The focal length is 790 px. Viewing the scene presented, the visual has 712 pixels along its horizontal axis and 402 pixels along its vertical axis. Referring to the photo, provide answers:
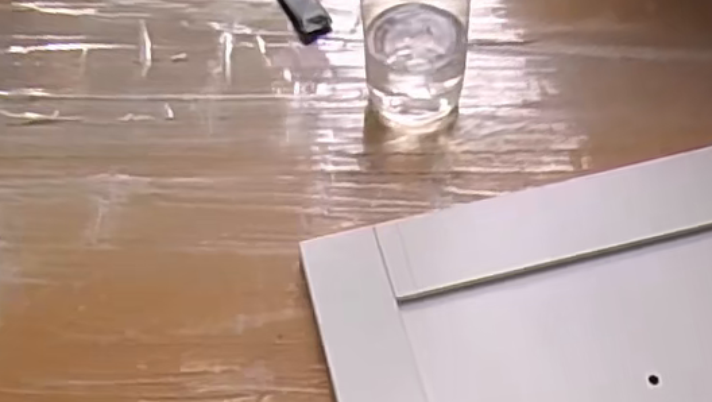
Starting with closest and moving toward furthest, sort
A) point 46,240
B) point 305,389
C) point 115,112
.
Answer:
point 305,389
point 46,240
point 115,112

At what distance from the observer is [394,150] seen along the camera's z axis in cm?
45.3

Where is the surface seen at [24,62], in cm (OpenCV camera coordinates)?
(-20.7, -8.6, 48.9)

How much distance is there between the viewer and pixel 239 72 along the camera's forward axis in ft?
1.580

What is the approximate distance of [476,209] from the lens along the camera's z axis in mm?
420

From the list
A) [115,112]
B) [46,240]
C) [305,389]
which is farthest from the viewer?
[115,112]

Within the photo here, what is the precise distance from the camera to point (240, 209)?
0.427 m

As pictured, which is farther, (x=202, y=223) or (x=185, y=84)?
(x=185, y=84)

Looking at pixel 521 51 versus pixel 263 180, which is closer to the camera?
pixel 263 180

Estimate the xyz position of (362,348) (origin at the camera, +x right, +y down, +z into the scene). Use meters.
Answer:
(0.003, 0.069, 0.375)

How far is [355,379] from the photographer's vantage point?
1.205ft

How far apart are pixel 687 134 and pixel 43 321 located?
365 mm

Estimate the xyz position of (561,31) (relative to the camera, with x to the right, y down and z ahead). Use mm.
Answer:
(128, -105, 496)

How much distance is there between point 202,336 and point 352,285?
0.255 feet

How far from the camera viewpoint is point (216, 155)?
449mm

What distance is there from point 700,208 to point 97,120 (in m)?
0.341

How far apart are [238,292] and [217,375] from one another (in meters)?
0.044

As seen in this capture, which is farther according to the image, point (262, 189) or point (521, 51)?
point (521, 51)

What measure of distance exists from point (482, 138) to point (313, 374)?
169 mm

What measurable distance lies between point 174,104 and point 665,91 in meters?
0.291

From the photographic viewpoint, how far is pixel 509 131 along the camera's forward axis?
458 mm

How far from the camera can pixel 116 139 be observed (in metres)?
0.458

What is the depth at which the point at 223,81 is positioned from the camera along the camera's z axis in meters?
0.479
